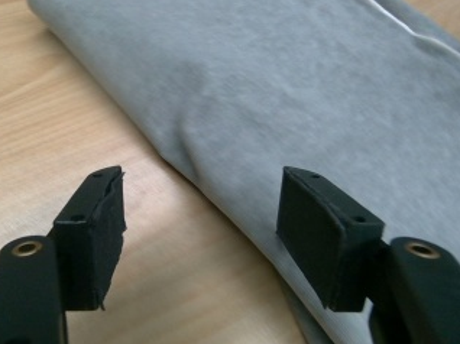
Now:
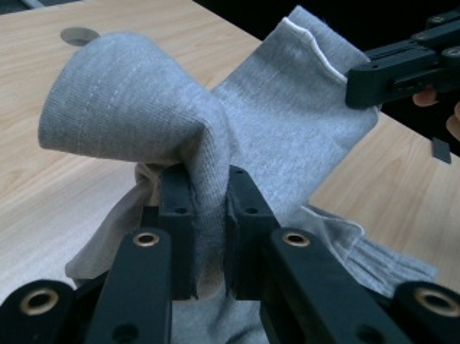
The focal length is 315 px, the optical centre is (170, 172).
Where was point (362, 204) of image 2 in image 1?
out of view
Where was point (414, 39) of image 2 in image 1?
moved
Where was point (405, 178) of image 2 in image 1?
out of view
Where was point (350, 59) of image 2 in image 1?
moved
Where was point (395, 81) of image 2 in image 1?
moved
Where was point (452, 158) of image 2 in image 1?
out of view
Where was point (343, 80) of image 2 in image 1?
moved
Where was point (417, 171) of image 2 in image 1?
out of view
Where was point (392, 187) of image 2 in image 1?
out of view
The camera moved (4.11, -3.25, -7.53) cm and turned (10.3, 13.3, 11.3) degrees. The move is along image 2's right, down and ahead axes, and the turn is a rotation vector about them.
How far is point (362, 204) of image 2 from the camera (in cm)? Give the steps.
In image 1: out of view, so can't triangulate
Estimated depth ≈ 31.0 cm
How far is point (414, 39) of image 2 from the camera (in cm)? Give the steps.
In image 1: it moved, so can't triangulate
Estimated depth ≈ 18.6 cm
